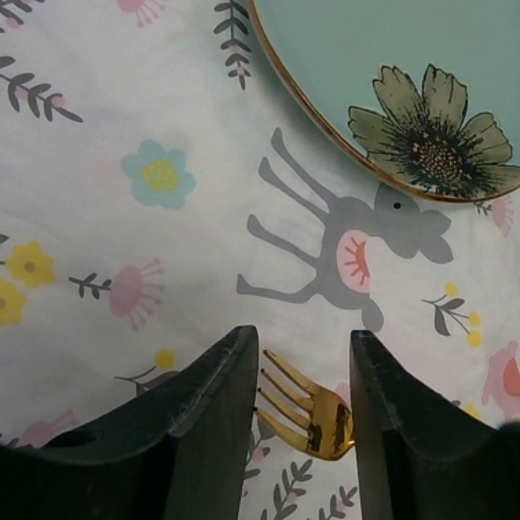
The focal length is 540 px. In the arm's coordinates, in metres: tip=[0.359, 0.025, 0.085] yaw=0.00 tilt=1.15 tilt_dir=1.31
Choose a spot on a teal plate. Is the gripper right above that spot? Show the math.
Teal plate: at (423, 50)
Where the gripper would land: (227, 352)
Gap right in the picture ~ 0.090 m
Gap up in the picture ~ 0.152 m
Picture right, in the arm's axes = (cos(yaw), sin(yaw)) = (cos(0.00), sin(0.00)) = (1.000, 0.000)
Picture up, in the arm's axes = (-sin(yaw), cos(yaw)) = (0.000, 1.000)
Move = gap right * picture right + gap up * picture up = 0.090 * (1.000, 0.000) + 0.152 * (0.000, 1.000) = (0.090, 0.152) m
New position = tip + move = (0.359, 0.025) + (0.090, 0.152) = (0.449, 0.177) m
Length of the move = sqrt(0.090**2 + 0.152**2) = 0.177 m
Lined up (within 0.02 m)? 0.177 >= 0.02, so no
